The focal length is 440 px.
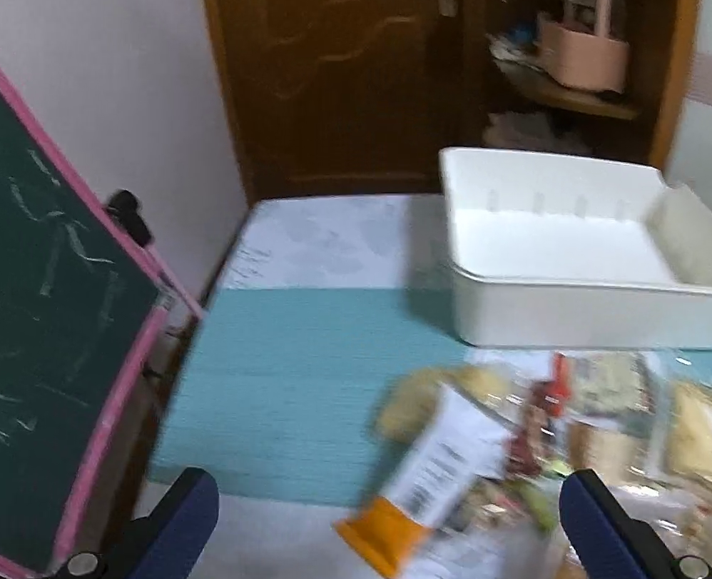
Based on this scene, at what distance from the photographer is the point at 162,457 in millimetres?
317

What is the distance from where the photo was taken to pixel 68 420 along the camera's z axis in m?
0.457

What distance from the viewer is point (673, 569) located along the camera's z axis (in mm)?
54

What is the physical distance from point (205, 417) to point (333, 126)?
53.97 inches

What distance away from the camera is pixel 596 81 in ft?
2.774

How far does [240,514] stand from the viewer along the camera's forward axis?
0.276 m

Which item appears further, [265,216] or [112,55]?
[112,55]

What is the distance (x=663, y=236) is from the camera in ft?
1.532

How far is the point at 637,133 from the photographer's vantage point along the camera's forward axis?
822 mm

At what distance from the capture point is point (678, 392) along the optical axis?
27.1 cm

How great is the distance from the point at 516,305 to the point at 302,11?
135.8 centimetres

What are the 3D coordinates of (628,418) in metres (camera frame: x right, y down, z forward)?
(0.222, 0.098, 0.296)

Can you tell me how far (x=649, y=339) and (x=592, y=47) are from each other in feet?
2.653

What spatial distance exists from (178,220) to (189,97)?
40.7 cm

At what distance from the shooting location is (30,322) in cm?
44.1

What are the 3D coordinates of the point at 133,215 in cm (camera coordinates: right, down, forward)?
(-34.7, -12.4, 61.9)

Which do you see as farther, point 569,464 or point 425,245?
point 425,245

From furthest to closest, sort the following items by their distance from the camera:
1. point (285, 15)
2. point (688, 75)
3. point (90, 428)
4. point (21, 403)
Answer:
point (285, 15)
point (688, 75)
point (90, 428)
point (21, 403)

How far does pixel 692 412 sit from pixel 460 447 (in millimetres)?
198

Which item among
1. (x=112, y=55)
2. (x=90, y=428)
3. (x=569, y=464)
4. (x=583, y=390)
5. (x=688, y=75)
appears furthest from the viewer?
(x=112, y=55)

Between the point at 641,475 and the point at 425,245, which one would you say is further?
the point at 425,245

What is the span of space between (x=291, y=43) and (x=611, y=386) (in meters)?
1.448

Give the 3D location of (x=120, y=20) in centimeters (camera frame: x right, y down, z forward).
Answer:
(-59.9, -70.8, 84.7)
